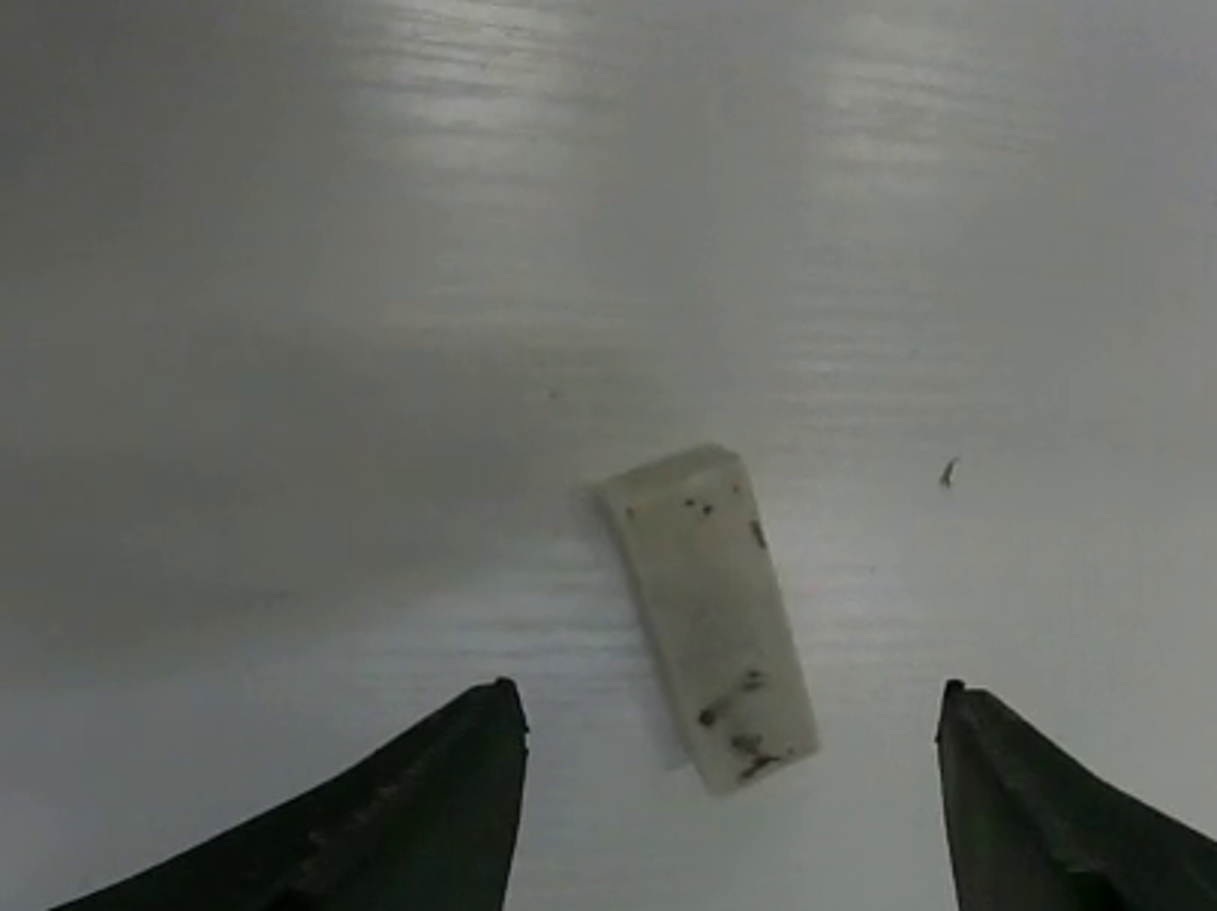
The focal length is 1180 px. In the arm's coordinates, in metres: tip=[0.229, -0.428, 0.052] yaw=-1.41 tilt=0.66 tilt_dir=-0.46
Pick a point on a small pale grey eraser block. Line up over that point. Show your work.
Small pale grey eraser block: pixel (710, 617)
Where the gripper would land: (645, 625)
Offset right in the image ≈ 0.010 m
Offset up in the image ≈ -0.001 m
Image right, in the arm's axes = (cos(yaw), sin(yaw)) = (cos(-1.41), sin(-1.41)) = (0.160, -0.987)
Image up, in the arm's axes = (-sin(yaw), cos(yaw)) = (0.987, 0.160)
Move = offset right * image right + offset up * image up = 0.010 * (0.160, -0.987) + (-0.001) * (0.987, 0.160) = (0.001, -0.010) m
Goal = tip + move = (0.229, -0.428) + (0.001, -0.010) = (0.230, -0.438) m
Length of the move = sqrt(0.001^2 + (-0.010)^2) = 0.010 m
Lined up before moving (within 0.02 m)? 0.010 < 0.02, so yes
